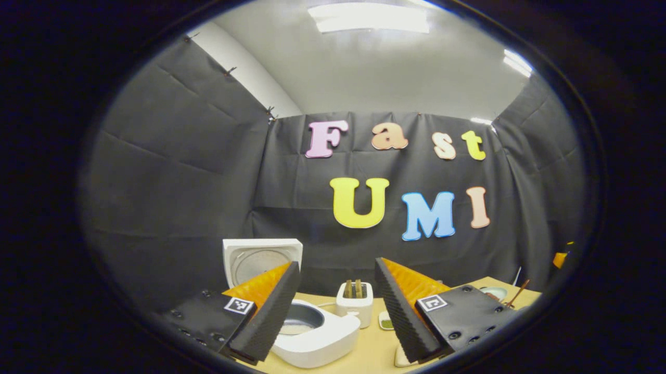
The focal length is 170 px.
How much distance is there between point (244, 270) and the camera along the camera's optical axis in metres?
0.379

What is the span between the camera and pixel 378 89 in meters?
2.196

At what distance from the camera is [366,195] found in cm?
95.7

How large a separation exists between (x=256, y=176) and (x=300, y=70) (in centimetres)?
228.1

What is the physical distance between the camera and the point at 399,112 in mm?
1121

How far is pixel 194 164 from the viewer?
635mm

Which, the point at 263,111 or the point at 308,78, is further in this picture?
the point at 308,78

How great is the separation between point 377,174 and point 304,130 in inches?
27.20

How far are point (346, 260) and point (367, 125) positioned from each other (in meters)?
1.048

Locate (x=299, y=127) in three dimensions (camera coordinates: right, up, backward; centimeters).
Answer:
(-26.8, 57.2, -123.3)

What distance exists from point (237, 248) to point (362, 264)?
70.1cm

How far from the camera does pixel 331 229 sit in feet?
3.027

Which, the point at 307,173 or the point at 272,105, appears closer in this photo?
the point at 307,173

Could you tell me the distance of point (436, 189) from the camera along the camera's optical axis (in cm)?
88.8

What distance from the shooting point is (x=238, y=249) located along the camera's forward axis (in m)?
0.366

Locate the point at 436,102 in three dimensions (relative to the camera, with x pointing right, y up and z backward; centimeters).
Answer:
(179.1, 173.0, -209.2)
